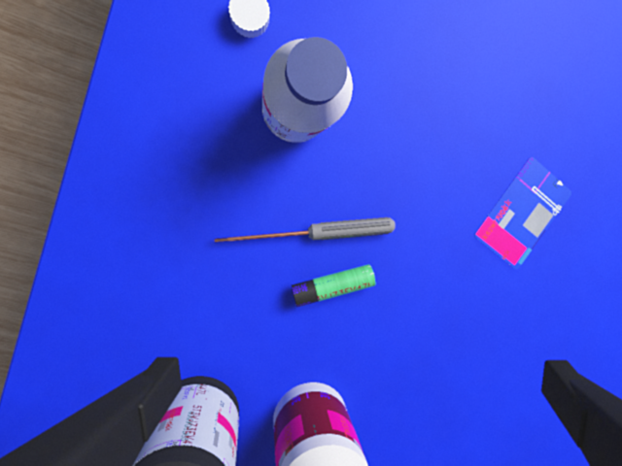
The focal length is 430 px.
Q1. Distance, the card at <523, 213> to the screwdriver at <331, 230>? Report lengths in inches. Answer in a sentence.
A1. Taking depth into account, the card at <523, 213> and the screwdriver at <331, 230> are 6.8 inches apart.

Q2. Distance from camera: which is greater, the cap at <250, 16> or the bottle at <305, 88>? Answer in a sentence.
A2. Ranking the cap at <250, 16> and the bottle at <305, 88> by depth, the farther comes out as the cap.

Q3. Can you tell how far the screwdriver at <331, 230> is from the camera? Report lengths in inches. Answer in a sentence.
A3. Seen from the camera, the screwdriver at <331, 230> lies at a depth of 13.3 inches.

Q4. please estimate depth for the spot at <422, 68>
Report lengths in inches. Answer in a sentence.
A4. The distance between the lens and the spot at <422, 68> is 13.5 inches.

Q5. How far do you reckon the bottle at <305, 88> is from the battery at <333, 285>? Report lengths in inches. Answer in a sentence.
A5. The bottle at <305, 88> and the battery at <333, 285> are 6.7 inches apart.

